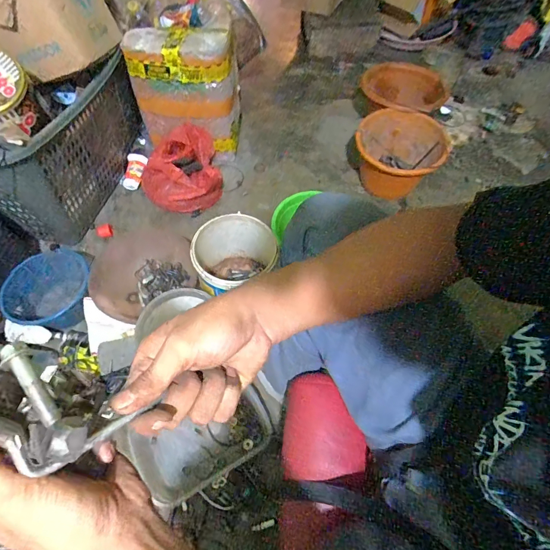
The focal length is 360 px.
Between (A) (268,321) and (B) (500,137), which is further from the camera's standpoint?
(B) (500,137)

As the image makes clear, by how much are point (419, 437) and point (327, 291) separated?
0.254 m

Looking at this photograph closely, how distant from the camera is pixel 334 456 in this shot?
53.5 centimetres

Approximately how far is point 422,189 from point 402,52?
78.4cm

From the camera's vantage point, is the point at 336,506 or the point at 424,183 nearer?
the point at 336,506

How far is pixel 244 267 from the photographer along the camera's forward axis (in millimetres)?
935

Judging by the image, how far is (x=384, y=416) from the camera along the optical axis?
1.568 feet

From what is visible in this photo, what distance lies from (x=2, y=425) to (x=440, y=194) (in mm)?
1166

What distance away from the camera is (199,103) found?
0.944m

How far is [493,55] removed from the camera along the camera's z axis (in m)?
1.450

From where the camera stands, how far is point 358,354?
47.9 centimetres

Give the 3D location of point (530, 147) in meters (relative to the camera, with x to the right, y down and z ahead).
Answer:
(0.832, -0.416, 1.189)

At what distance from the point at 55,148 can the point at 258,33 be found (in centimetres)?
69.9

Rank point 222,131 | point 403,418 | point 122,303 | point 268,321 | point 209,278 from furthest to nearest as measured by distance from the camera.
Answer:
1. point 222,131
2. point 122,303
3. point 209,278
4. point 403,418
5. point 268,321

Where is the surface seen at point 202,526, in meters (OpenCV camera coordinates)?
(-0.129, 0.450, 0.652)

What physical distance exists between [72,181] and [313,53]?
1002mm

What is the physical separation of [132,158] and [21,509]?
3.379 feet

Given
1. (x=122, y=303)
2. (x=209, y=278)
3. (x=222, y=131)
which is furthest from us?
(x=222, y=131)

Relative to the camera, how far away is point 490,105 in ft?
4.309

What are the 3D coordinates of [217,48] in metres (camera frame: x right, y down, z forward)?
(-0.130, -0.513, 0.825)

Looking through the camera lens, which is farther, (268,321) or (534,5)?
(534,5)

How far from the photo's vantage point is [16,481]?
0.654 ft

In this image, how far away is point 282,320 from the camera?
30.6cm
